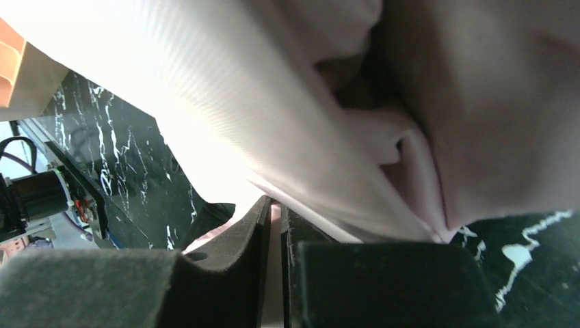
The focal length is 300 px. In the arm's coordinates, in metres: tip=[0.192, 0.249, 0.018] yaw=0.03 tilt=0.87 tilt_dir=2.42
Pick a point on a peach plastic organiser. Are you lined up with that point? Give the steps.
Peach plastic organiser: at (13, 44)
Spot straight below the gripper: (284, 197)
Offset right in the image: about -0.276 m
Offset up in the image: about 0.085 m
Image right, in the arm's axes = (cos(yaw), sin(yaw)) = (cos(0.03), sin(0.03)) = (1.000, 0.030)
Image up, in the arm's axes = (-sin(yaw), cos(yaw)) = (-0.030, 1.000)
Move = offset right * image right + offset up * image up = -0.276 * (1.000, 0.030) + 0.085 * (-0.030, 1.000) = (-0.279, 0.077) m
New position = tip + move = (0.192, 0.249) + (-0.279, 0.077) = (-0.087, 0.326) m
Distance to move = sqrt((-0.279)^2 + 0.077^2) = 0.289 m
Lined up (within 0.02 m)? 0.289 >= 0.02, so no
